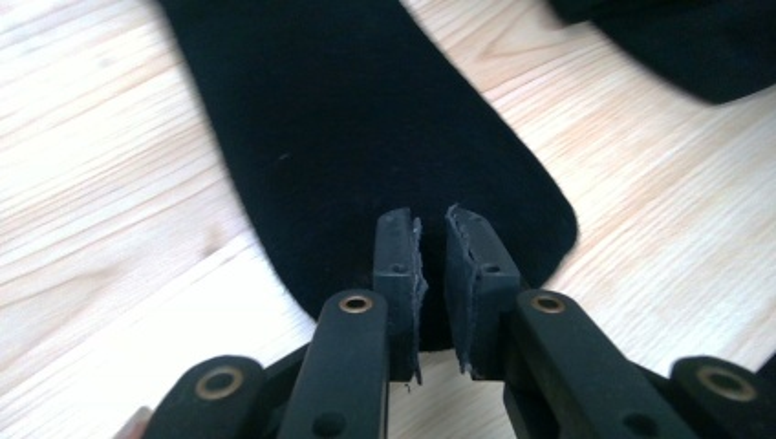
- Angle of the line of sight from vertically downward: 20°
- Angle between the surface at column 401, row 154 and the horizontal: 2°
